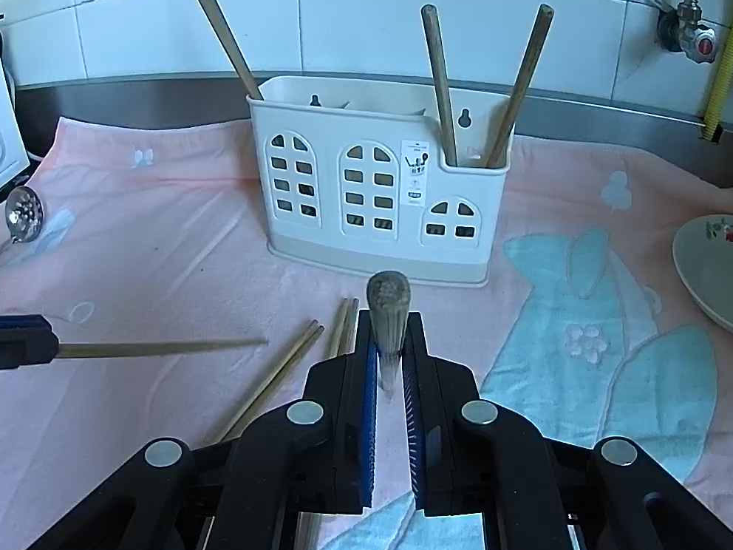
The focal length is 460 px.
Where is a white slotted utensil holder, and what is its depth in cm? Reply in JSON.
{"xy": [377, 190], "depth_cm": 32.8}
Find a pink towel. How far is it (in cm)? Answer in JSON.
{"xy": [178, 242], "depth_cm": 40.3}
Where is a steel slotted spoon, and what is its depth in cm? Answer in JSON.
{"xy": [24, 214], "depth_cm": 39.1}
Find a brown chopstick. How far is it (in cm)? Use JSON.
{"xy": [163, 349], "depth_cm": 29.6}
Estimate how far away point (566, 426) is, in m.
0.25
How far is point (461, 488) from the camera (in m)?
0.06
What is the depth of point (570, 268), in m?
0.38
